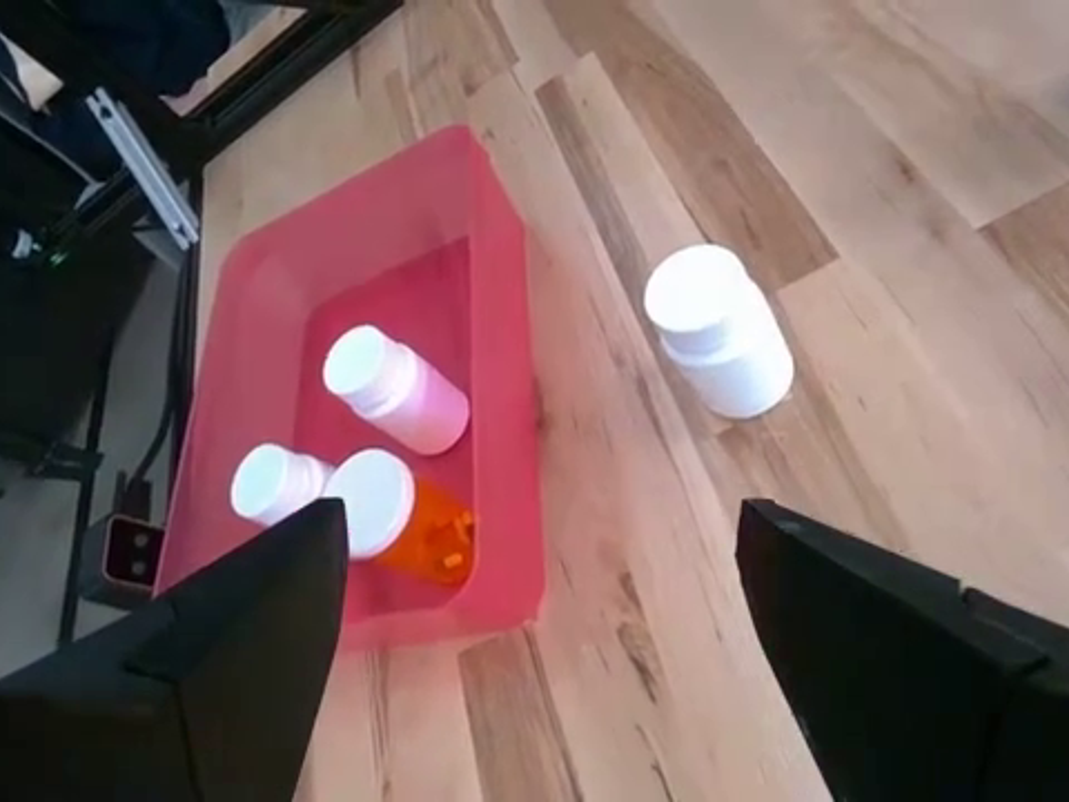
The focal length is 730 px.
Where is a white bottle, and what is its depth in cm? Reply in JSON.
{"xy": [707, 304], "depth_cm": 24.7}
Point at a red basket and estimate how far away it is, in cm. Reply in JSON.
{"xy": [395, 257], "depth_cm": 45.6}
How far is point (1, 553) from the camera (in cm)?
246.2
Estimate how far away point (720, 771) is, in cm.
24.7
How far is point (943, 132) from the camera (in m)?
0.302
